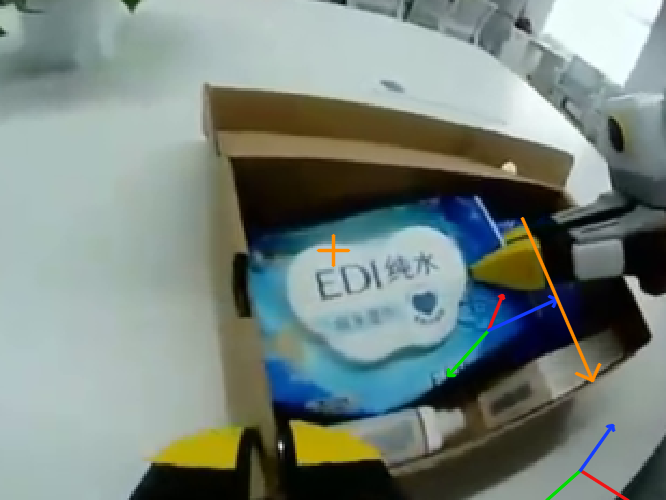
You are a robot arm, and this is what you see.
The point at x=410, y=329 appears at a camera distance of 20.2 cm.
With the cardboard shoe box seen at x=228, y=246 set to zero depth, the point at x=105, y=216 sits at 8.3 cm.
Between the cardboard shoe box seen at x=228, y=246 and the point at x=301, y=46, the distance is 53.9 cm.
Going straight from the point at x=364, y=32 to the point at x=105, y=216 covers 74.5 cm.
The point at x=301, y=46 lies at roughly 57.0 cm from the camera.
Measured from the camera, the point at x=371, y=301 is 20.5 cm away.
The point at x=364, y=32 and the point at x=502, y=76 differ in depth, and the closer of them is the point at x=364, y=32.
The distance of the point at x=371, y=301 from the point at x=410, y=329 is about 2.7 cm.
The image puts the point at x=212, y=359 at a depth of 20.0 cm.
